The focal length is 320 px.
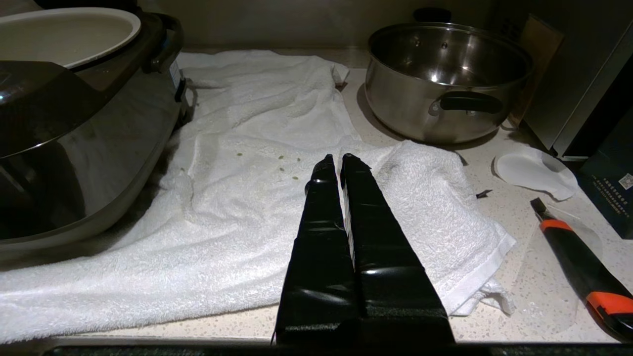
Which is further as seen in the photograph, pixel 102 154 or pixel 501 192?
pixel 501 192

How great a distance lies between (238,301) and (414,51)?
52.2 centimetres

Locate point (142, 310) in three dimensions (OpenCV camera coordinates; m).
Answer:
(-0.165, 0.124, 0.295)

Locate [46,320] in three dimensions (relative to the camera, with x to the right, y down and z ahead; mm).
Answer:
(-243, 128, 281)

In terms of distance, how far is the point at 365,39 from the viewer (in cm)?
69.3

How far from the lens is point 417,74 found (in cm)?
59.2

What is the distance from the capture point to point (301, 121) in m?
0.523

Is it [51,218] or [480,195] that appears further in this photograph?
[480,195]

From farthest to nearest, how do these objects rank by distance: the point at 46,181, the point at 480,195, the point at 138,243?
the point at 480,195
the point at 138,243
the point at 46,181

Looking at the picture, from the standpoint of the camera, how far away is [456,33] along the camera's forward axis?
1.874ft

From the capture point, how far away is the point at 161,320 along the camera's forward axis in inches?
11.59

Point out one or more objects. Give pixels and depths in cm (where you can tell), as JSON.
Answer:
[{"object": "counter", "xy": [482, 329], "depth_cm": 30.0}, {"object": "shiny steel pan", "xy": [445, 79]}, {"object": "white towel", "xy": [257, 198], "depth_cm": 40.4}]

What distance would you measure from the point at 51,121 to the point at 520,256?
1.577 feet

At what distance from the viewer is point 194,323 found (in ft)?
0.980

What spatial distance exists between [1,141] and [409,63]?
0.572 metres

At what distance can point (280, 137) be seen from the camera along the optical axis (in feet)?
1.616

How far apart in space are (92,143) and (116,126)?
32mm

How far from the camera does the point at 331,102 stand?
1.842ft
